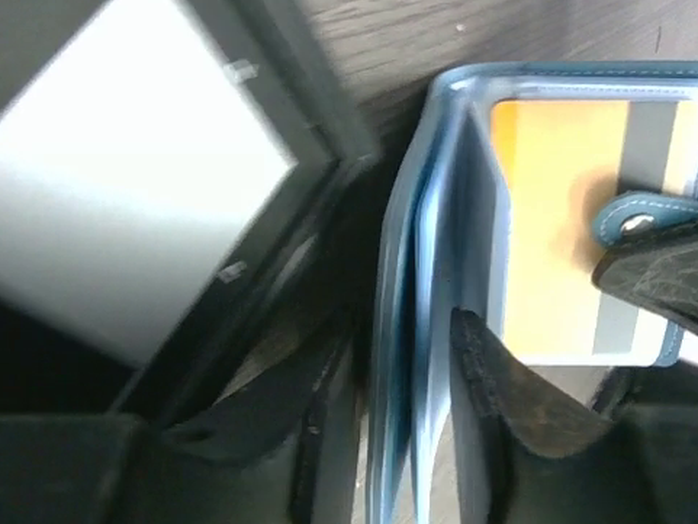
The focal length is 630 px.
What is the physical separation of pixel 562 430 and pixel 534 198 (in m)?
0.11

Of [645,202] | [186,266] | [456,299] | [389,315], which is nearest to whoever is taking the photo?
[186,266]

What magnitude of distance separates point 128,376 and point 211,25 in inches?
1.84

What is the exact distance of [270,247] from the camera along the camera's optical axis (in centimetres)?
10.0

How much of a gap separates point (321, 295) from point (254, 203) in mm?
59

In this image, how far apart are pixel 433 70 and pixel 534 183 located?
43mm

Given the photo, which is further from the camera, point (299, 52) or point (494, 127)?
point (494, 127)

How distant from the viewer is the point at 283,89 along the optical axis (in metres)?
0.09

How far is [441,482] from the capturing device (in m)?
0.26

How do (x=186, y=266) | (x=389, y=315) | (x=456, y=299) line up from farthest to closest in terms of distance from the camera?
1. (x=456, y=299)
2. (x=389, y=315)
3. (x=186, y=266)

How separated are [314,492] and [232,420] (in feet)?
0.05

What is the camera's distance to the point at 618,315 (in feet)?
0.61

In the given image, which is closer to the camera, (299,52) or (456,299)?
(299,52)

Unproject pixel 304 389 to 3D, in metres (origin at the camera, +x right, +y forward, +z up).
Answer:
(-0.006, 0.092, -0.018)

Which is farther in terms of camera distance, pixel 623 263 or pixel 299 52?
pixel 623 263

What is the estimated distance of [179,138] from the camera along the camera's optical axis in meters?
0.08

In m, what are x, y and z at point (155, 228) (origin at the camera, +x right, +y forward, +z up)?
(-0.024, 0.082, 0.004)

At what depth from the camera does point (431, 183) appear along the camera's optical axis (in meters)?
0.12

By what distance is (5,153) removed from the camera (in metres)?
0.07

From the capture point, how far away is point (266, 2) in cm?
8.2

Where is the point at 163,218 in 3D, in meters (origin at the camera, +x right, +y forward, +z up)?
(-0.023, 0.082, 0.006)

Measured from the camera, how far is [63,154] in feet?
0.23
